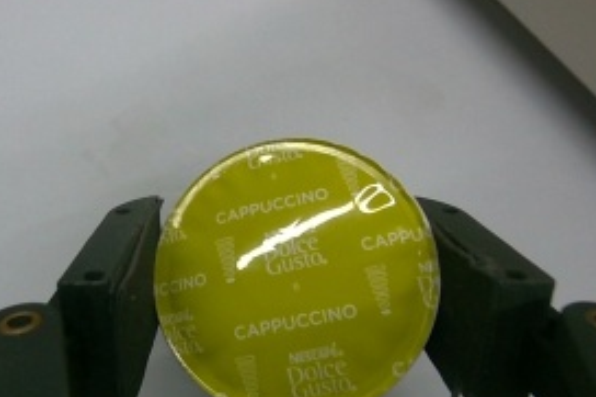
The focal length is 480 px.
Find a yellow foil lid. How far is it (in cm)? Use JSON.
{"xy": [296, 286], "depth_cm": 8.4}
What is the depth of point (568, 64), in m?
0.150
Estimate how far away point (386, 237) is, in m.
0.085
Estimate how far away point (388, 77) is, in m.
0.172
